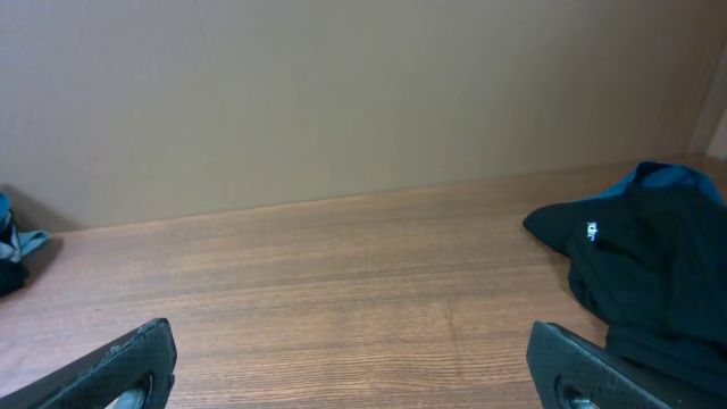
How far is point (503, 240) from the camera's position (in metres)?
0.457

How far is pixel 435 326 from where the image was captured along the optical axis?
0.346m

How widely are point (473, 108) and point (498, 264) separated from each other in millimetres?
261

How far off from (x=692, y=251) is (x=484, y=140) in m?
0.321

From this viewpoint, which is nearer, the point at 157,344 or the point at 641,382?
the point at 641,382

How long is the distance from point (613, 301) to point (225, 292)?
39.9 cm

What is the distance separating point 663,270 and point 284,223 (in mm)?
465

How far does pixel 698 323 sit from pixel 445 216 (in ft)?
0.977

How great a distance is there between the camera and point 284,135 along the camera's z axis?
58.3 cm

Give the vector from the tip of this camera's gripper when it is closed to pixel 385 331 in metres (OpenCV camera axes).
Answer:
(0.025, 0.086, 0.255)

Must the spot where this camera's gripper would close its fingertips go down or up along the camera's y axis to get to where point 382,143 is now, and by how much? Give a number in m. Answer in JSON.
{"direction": "up", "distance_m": 0.130}

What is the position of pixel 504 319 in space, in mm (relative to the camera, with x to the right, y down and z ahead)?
(135, 108, 341)

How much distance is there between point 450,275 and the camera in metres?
0.410

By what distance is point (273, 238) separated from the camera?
54.0 cm

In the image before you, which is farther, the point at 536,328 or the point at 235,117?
the point at 235,117

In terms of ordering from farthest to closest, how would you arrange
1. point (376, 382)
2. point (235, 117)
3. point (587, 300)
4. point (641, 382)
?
point (235, 117) > point (587, 300) > point (376, 382) > point (641, 382)

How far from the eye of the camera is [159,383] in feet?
0.284

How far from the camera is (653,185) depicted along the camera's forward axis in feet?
1.459

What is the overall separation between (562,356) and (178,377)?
1.145ft

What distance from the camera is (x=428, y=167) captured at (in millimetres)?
609

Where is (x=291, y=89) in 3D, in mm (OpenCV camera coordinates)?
(-102, -170, 549)

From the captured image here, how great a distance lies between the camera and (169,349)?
0.092 meters

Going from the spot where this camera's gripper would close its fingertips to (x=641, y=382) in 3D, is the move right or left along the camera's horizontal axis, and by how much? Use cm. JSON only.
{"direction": "right", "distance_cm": 4.8}

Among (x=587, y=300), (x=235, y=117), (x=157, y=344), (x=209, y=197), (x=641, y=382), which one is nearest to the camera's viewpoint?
(x=641, y=382)

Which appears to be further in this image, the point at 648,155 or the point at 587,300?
the point at 648,155

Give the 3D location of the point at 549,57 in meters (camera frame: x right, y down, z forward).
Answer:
(0.273, -0.211, 0.528)

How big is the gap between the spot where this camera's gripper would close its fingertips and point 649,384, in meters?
0.059
